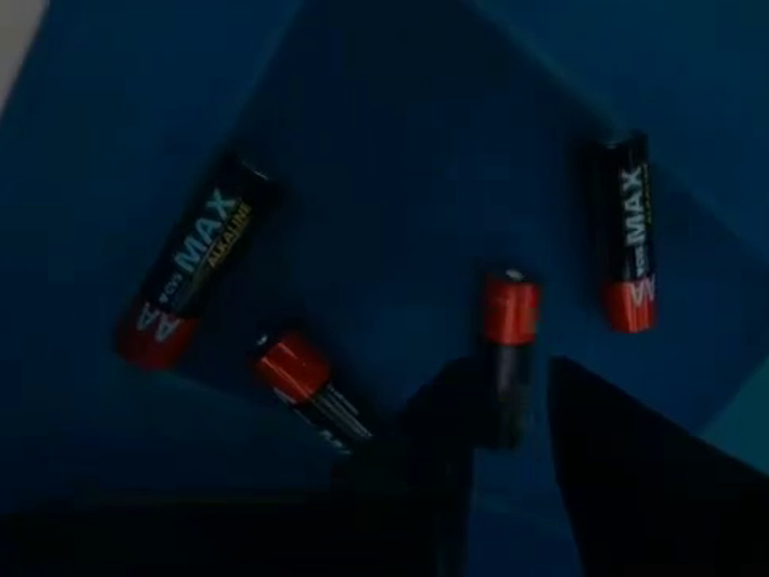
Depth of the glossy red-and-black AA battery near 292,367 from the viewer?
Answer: 122 mm
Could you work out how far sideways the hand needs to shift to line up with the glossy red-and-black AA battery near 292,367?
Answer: left: 50 mm
